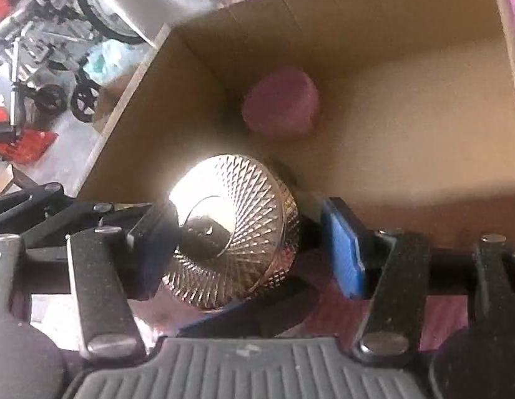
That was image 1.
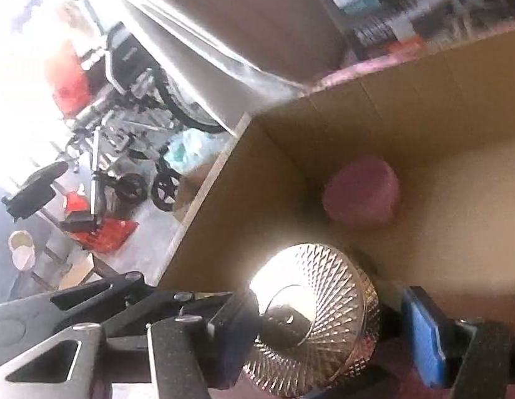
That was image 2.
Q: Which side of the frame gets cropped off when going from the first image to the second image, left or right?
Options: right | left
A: right
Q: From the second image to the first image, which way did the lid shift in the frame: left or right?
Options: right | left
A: left
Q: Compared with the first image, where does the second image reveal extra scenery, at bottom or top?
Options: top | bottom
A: top
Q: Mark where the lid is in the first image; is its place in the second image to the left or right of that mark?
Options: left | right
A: right
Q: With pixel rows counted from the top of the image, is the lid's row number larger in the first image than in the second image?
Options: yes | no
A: no
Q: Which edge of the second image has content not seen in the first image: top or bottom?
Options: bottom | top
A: top
